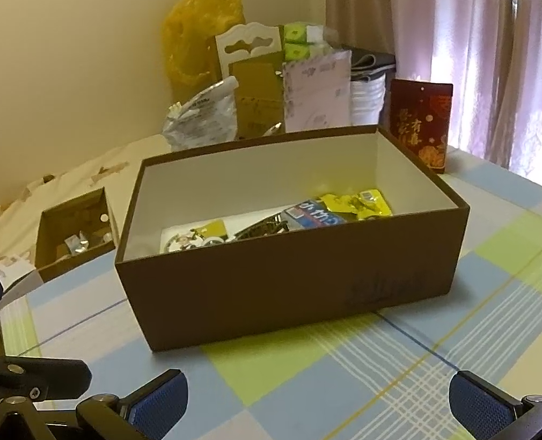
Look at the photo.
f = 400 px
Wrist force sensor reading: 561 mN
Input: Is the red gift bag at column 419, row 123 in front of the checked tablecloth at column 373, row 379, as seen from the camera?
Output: no
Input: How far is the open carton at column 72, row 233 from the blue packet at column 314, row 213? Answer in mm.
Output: 890 millimetres
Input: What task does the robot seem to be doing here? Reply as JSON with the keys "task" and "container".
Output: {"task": "picking items from or placing items into a box", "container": "open brown box with a white inside"}
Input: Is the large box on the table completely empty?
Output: No, there are several items inside it.
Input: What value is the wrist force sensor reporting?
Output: The wrist force sensor is reporting 561 mN.
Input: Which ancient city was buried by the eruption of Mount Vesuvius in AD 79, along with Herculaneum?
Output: Pompeii
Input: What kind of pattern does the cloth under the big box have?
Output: Checks with thin stripes
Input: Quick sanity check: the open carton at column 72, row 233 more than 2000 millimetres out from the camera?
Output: no
